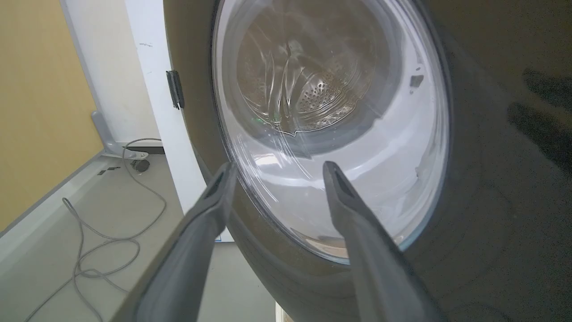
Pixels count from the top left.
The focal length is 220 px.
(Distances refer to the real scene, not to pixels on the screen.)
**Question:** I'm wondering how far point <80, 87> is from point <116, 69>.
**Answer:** 15.3 cm

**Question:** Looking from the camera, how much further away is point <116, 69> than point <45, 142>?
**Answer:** 14.9 cm

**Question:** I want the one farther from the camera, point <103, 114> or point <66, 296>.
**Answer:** Point <103, 114>

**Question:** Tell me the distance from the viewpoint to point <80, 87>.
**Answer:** 82.6 cm

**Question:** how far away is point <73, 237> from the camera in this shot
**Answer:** 66.9 cm

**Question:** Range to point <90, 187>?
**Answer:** 87.7 cm

